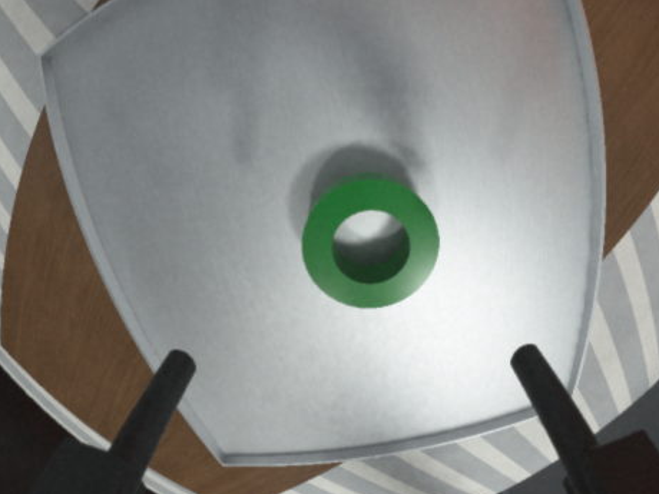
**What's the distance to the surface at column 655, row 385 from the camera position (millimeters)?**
1095

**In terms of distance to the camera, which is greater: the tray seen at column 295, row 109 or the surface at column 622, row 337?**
surface at column 622, row 337

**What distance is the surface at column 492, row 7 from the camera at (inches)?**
4.3

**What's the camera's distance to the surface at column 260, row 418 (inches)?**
8.0

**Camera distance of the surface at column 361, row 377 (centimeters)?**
18.4

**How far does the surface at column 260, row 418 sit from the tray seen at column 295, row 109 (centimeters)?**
19.1

